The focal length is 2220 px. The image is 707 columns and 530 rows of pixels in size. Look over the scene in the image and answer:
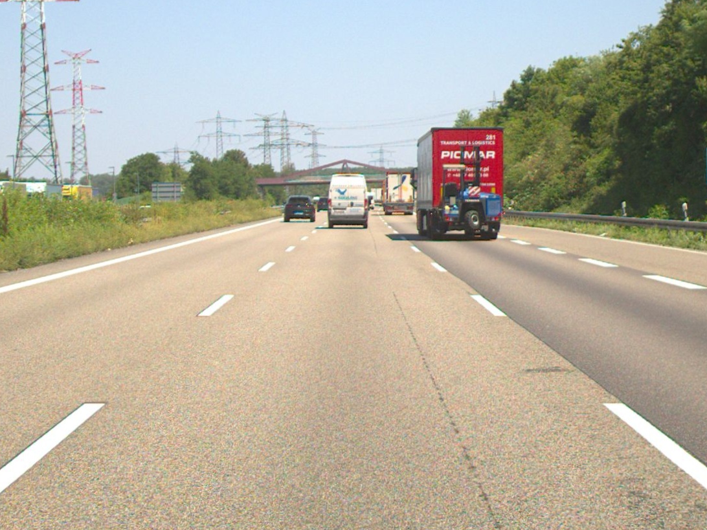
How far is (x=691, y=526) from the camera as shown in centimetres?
1020

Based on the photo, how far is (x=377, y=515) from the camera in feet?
34.6

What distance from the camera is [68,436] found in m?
13.9

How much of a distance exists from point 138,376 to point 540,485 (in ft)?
23.9

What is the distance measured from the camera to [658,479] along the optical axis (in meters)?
12.0

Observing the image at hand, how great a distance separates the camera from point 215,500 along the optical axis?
36.2ft

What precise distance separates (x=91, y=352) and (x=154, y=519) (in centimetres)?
1069

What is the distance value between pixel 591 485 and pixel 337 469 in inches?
58.3

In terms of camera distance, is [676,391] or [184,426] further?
[676,391]

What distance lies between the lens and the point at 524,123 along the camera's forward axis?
7807cm

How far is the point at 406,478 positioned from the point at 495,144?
2630 inches

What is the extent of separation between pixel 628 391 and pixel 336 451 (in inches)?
180

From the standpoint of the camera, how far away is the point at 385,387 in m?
17.6

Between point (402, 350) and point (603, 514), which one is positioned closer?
point (603, 514)

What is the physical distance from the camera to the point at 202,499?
11.1m

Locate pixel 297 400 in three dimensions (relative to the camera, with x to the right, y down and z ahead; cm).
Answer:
(-41, 99, 1638)

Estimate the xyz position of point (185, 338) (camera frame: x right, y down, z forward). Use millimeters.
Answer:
(-1775, 767, 23439)

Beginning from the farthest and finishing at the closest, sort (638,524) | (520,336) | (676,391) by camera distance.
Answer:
(520,336) > (676,391) > (638,524)

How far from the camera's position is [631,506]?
10.9 metres

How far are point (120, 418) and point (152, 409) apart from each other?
62 cm

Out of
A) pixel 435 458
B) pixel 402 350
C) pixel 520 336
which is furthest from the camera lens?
pixel 520 336

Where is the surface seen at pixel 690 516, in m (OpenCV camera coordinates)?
(1.60, 1.18, 10.54)

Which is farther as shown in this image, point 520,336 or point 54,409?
point 520,336
